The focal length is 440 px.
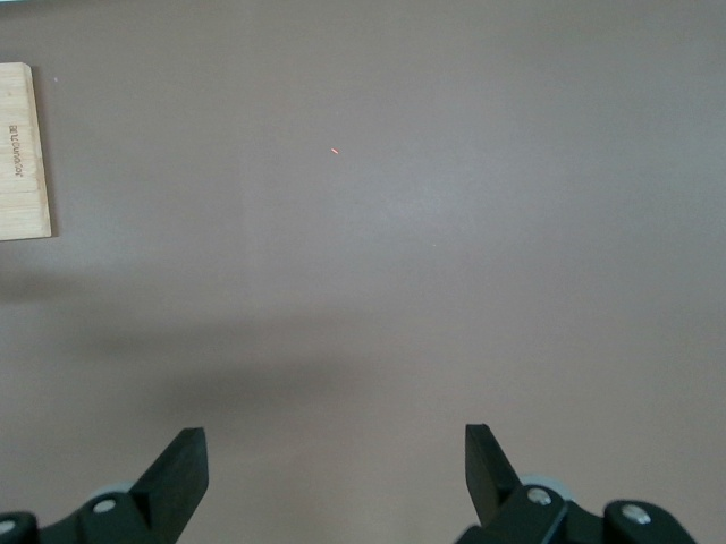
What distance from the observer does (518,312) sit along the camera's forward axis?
645mm

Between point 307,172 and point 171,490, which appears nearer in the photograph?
point 171,490

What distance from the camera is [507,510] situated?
101 millimetres

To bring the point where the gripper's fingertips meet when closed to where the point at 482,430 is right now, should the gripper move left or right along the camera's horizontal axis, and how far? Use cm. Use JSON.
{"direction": "right", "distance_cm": 4.8}

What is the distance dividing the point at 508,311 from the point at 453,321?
0.083 meters

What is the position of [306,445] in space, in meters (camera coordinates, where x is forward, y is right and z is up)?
(0.652, -0.088, -0.257)

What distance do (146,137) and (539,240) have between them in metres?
0.586

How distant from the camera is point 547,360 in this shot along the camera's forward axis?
25.57 inches

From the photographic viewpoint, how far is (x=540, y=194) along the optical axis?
0.636 meters

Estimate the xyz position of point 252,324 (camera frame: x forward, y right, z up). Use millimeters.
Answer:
(641, -166, -74)

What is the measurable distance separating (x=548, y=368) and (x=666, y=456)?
0.753 ft

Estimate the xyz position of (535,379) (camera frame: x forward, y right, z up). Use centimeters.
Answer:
(65.1, 25.3, -15.7)

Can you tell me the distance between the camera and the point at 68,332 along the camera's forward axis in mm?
637

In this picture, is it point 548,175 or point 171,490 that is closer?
point 171,490

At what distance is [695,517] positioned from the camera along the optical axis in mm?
665

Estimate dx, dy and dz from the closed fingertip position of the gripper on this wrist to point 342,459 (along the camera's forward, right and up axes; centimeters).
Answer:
(49.0, -2.5, -21.8)

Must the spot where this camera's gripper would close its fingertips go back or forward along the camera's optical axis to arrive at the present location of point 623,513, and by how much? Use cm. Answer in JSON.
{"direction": "back", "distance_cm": 6.8}

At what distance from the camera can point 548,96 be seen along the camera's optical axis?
0.628m

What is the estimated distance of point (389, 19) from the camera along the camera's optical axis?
2.031 ft

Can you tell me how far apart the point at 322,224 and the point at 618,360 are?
19.05 inches

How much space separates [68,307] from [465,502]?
657mm

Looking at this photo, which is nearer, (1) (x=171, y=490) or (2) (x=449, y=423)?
(1) (x=171, y=490)

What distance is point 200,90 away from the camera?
621 millimetres

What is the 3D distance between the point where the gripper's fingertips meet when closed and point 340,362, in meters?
0.488

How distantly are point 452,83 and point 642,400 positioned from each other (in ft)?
1.804
